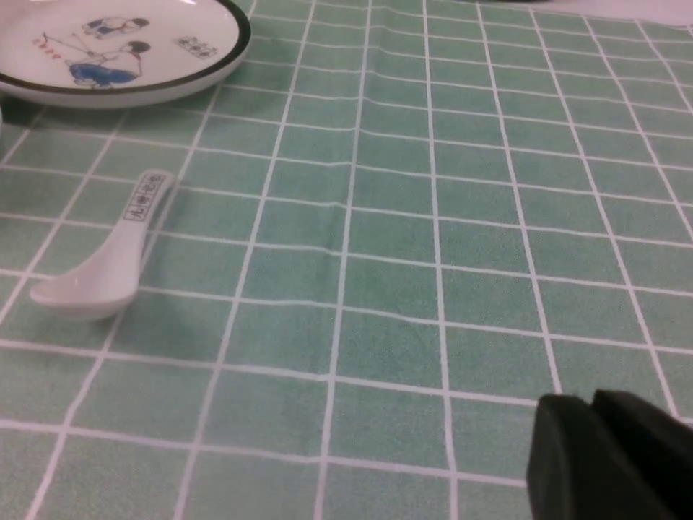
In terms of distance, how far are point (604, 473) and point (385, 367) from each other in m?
0.20

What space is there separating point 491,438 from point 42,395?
0.18 meters

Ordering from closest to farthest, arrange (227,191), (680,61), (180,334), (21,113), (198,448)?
1. (198,448)
2. (180,334)
3. (227,191)
4. (21,113)
5. (680,61)

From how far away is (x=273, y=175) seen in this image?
38.2 cm

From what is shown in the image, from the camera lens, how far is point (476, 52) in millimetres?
524

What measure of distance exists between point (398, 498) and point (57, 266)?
0.19 meters

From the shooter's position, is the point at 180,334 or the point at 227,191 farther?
the point at 227,191

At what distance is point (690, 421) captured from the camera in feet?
0.92

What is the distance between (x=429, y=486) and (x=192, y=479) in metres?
0.09

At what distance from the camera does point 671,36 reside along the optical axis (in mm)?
577

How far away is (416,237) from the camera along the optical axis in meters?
0.35

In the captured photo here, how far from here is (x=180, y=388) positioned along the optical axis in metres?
0.27

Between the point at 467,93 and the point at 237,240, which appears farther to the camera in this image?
the point at 467,93

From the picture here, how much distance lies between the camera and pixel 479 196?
1.263 feet

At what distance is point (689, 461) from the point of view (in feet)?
0.27

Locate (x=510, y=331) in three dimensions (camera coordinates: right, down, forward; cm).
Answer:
(7.8, 3.4, 30.9)

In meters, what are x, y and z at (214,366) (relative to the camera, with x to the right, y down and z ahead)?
(-0.056, 0.045, 0.278)

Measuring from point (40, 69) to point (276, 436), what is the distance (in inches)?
12.30

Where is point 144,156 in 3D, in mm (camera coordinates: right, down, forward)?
(-118, -60, 384)

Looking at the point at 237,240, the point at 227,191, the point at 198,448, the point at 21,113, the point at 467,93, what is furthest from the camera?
the point at 467,93

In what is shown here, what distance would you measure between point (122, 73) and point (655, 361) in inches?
14.27

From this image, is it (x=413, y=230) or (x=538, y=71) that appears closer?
(x=413, y=230)

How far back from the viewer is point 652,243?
0.37 m
